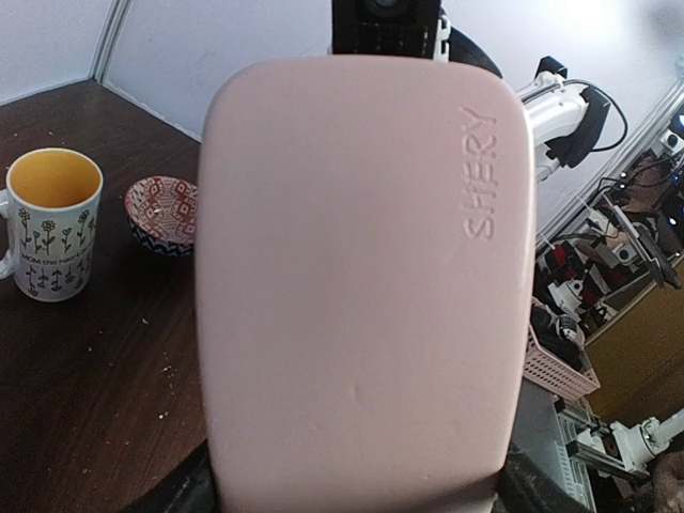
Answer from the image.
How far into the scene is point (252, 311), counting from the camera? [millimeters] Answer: 65 millimeters from the camera.
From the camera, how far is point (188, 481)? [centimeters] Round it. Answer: It's 7 centimeters away.
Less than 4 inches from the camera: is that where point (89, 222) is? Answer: Nope.
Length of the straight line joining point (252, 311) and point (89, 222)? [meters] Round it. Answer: approx 0.27 meters
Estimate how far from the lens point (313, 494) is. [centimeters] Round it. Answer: That's 7 centimeters.
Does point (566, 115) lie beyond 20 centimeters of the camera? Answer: Yep.
